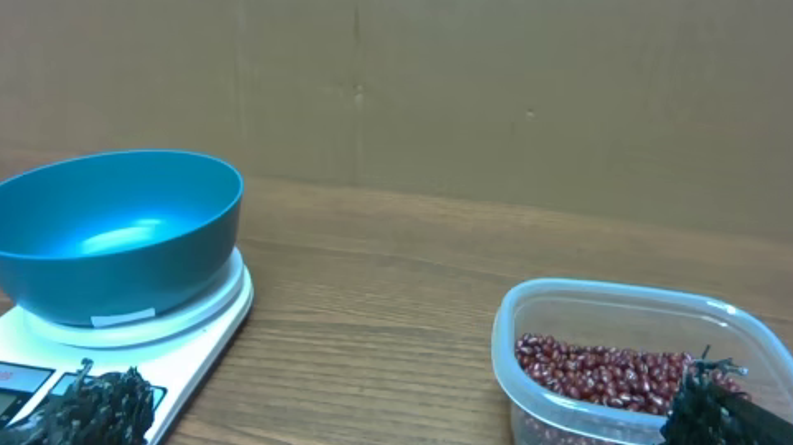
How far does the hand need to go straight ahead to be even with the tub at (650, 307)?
Still 20.8 centimetres.

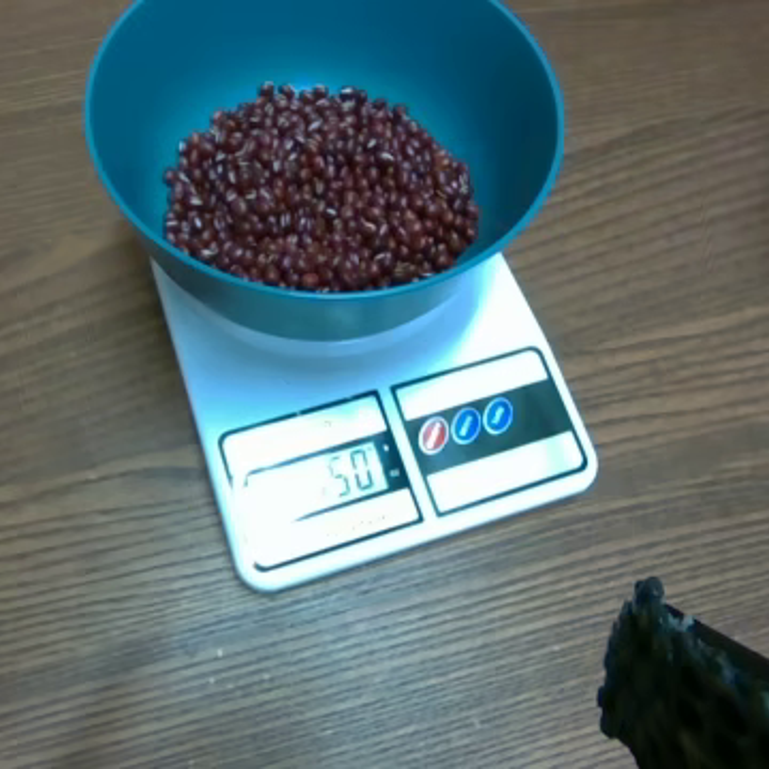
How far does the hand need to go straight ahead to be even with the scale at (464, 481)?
Still 16.1 centimetres.

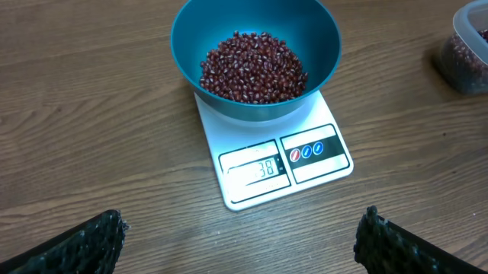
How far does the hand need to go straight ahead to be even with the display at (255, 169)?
Still 15.9 centimetres.

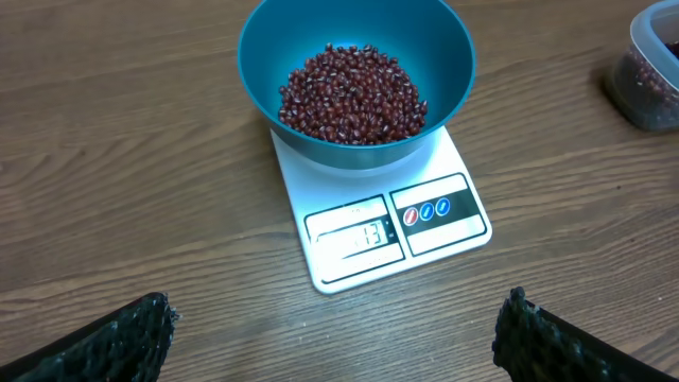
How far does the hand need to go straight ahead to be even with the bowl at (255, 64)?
Still 19.8 centimetres.

